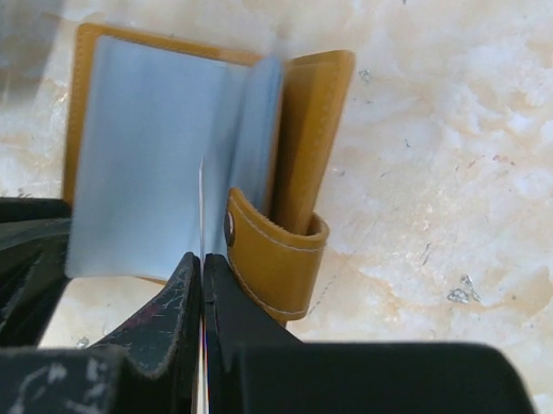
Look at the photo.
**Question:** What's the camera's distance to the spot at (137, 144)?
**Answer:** I'd say 18.7 cm.

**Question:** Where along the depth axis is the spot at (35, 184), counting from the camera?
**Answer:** Close to 20.0 cm.

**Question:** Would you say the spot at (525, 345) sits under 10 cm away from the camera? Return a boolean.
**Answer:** false

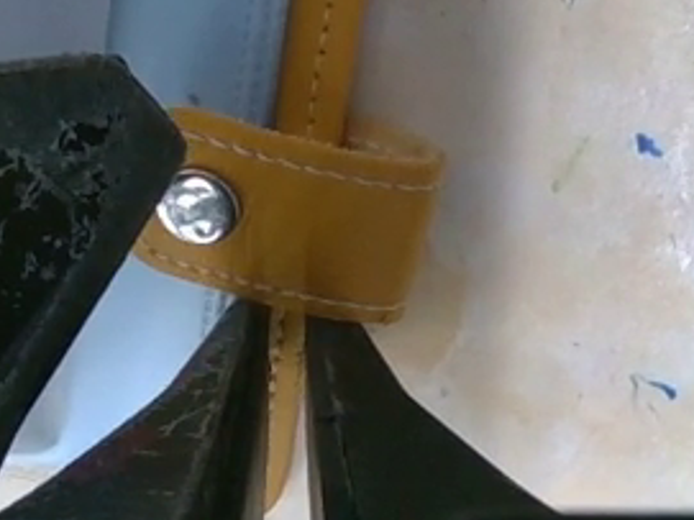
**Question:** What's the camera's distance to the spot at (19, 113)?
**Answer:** I'd say 8.4 cm.

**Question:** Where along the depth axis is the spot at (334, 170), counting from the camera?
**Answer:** Close to 12.7 cm.

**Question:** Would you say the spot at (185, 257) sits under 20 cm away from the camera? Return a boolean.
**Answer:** true

